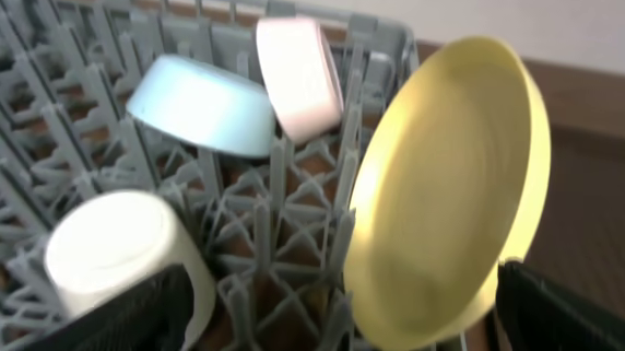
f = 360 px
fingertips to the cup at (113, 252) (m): 0.125
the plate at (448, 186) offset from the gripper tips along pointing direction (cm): 11.8
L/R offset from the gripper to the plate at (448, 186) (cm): right 6.7
